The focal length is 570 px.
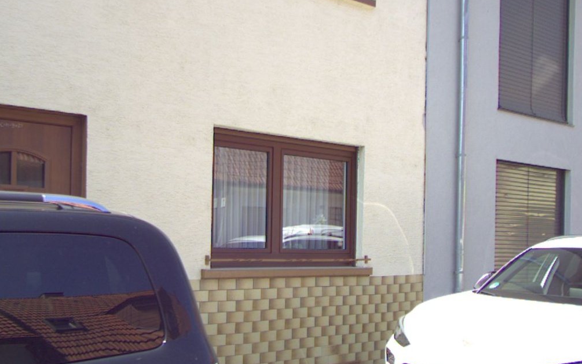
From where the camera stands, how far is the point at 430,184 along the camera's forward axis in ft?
24.2

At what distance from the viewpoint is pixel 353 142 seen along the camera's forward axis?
6634 mm

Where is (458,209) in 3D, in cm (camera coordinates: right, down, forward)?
(206, 35, 756)

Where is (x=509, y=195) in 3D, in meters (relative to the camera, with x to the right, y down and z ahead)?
(3.04, 0.20, 8.68)

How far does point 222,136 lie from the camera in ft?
18.2

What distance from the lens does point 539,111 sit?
363 inches

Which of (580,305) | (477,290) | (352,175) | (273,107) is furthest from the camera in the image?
(352,175)

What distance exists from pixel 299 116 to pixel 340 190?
43.1 inches

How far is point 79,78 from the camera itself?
455 centimetres

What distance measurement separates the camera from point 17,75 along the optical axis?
423 cm

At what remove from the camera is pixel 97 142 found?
4590mm

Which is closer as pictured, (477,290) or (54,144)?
(54,144)

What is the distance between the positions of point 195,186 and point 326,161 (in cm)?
226

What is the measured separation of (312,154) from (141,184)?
95.6 inches

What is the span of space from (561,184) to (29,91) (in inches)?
318

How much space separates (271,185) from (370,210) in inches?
55.3

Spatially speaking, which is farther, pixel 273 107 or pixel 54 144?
pixel 273 107

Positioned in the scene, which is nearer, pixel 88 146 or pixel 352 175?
pixel 88 146

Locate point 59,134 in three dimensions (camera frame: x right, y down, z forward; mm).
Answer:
(-1901, -386, 4519)

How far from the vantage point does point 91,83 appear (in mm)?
4619

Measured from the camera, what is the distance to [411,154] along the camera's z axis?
7.16 m

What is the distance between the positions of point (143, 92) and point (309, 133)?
192 centimetres

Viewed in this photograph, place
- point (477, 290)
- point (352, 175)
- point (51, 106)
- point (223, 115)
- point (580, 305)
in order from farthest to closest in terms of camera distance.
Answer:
point (352, 175) → point (223, 115) → point (477, 290) → point (51, 106) → point (580, 305)
